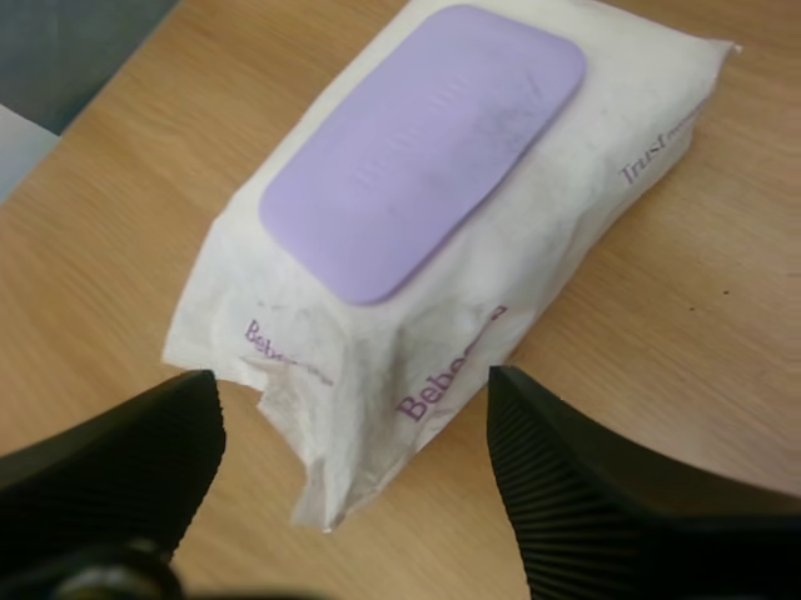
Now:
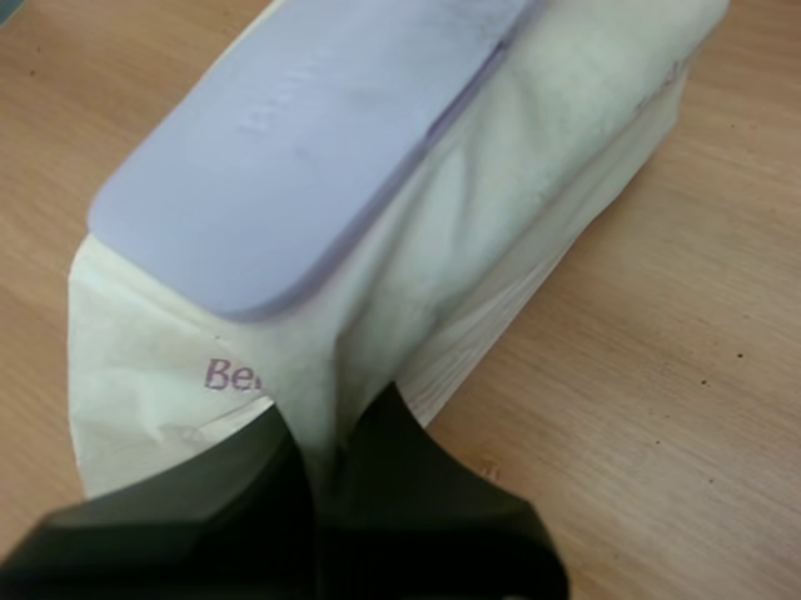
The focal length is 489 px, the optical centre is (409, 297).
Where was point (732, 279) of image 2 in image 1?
[733, 233]
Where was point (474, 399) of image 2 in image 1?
hidden
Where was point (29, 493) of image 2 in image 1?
hidden
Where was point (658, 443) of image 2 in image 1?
[647, 349]
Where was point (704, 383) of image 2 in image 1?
[692, 309]
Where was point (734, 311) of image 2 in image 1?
[728, 259]
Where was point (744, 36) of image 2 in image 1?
[794, 28]
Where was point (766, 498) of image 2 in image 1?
[722, 396]
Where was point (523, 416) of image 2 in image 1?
[547, 319]
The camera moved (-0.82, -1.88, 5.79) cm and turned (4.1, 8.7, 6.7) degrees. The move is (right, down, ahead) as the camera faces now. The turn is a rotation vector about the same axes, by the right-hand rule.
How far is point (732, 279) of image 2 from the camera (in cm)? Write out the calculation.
Match in image 1: (733, 233)
Lens distortion: small
Without the rotation = (733, 233) rotated by (-4.1, -8.7, -6.7) degrees = (627, 242)
Parallax in x = 627 - 732 = -105 px
Pixels from centre = 627 - 409 = 218 px
Depth = (focal length × move right - pixels from centre × move ahead) / parallax = (489 × (-0.82) - 218 × 5.79) / (-105) = (-400.98 - 1262.22) / (-105) = -1663.2 / (-105) = 15.8 cm
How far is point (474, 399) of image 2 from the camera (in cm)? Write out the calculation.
Match in image 1: hidden, so can't triangulate
Depth ≈ 15.9 cm
